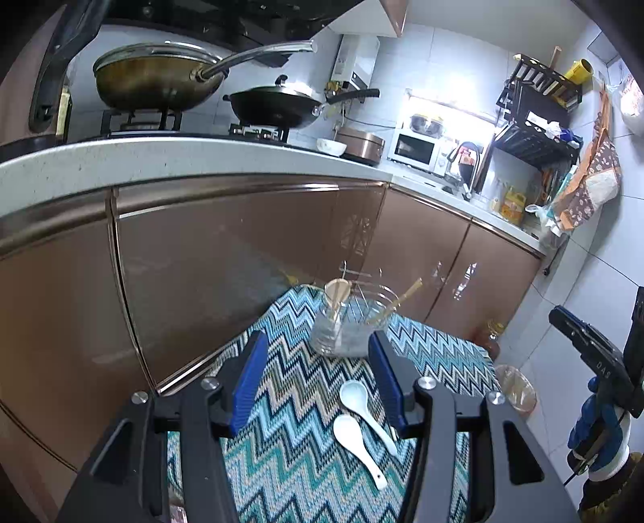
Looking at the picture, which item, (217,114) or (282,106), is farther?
(217,114)

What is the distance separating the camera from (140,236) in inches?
8.83

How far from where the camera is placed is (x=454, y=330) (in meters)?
1.18

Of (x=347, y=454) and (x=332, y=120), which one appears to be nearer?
(x=347, y=454)

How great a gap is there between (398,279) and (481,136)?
1196 millimetres

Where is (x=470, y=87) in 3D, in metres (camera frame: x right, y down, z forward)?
(1.059, -1.284, 1.111)

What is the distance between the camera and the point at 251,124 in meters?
0.67

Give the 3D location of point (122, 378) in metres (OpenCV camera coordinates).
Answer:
(-0.287, 0.158, 0.250)

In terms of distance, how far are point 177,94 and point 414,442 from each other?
0.75 m

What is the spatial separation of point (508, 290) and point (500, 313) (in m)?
0.13

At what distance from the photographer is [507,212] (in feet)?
3.99

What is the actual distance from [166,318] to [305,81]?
4.419 feet

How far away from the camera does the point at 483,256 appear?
1006mm

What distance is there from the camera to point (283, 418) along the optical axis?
31.8 centimetres

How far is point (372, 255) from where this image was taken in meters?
1.29

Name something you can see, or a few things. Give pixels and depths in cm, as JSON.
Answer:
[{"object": "utensil holder", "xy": [349, 322], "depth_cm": 41.8}]

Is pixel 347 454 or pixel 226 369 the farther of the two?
pixel 347 454

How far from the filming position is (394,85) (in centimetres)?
135.6
